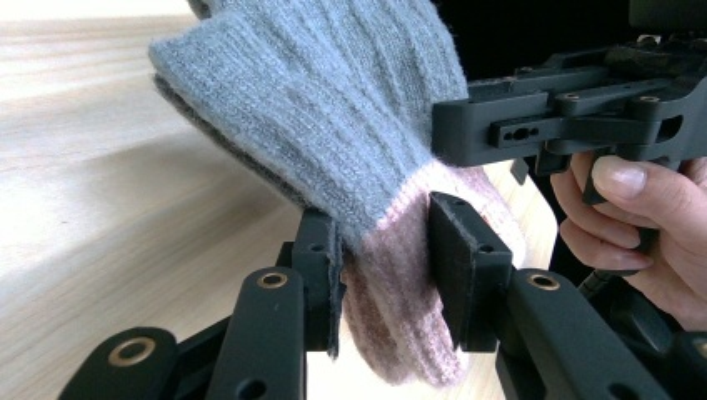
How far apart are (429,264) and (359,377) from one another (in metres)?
0.109

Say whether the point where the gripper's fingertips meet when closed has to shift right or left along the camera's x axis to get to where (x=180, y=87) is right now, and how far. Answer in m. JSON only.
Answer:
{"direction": "left", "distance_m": 0.048}

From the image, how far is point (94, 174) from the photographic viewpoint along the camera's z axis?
0.142 metres

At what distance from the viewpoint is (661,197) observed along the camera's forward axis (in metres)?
0.144

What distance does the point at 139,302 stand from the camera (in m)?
0.135

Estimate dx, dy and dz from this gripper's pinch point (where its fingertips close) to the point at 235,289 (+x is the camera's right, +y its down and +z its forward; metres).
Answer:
(-0.062, 0.032, 0.046)

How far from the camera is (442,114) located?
0.123 m

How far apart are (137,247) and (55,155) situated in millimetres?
46

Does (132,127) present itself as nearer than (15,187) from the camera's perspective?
No

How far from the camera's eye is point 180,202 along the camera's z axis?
0.159m

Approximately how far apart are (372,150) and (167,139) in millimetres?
116

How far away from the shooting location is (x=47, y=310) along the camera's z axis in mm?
118

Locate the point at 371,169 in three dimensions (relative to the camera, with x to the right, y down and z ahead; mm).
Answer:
(4, -8, 94)

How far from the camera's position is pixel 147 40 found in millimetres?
180

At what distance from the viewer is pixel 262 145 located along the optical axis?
0.085 meters

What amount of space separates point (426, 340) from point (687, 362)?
52mm

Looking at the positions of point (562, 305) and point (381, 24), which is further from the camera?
point (381, 24)

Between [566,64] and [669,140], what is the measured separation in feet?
0.231

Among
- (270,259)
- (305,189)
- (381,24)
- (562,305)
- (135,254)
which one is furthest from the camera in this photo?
(270,259)

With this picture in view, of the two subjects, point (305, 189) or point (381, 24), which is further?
point (381, 24)

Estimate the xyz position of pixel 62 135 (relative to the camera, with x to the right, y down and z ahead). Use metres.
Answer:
(-0.114, -0.025, 0.140)

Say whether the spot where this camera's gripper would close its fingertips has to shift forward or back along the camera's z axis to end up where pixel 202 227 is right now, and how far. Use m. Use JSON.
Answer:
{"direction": "forward", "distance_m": 0.047}

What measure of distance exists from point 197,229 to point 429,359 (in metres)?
0.114

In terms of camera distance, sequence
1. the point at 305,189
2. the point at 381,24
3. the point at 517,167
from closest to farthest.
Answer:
the point at 305,189
the point at 381,24
the point at 517,167

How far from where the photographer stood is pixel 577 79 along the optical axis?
0.161 m

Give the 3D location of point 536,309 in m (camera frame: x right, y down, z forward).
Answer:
(0.031, 0.018, 0.061)

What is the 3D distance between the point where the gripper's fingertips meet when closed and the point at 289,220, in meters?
0.089
